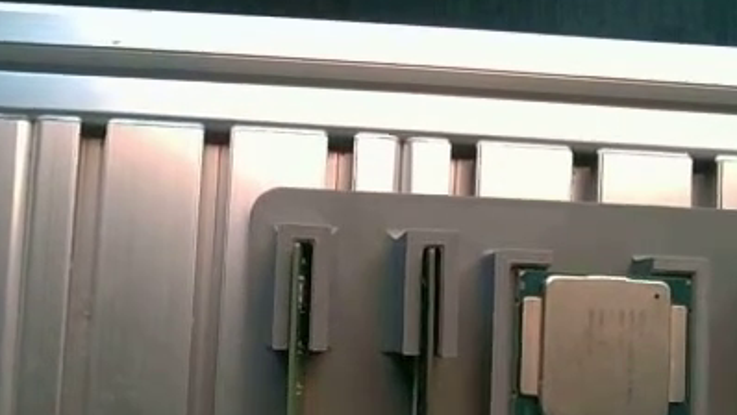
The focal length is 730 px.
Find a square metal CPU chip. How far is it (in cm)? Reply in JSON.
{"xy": [606, 325], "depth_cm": 21.2}
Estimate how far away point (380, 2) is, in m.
1.08
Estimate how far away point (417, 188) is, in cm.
23.5
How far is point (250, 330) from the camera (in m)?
0.23
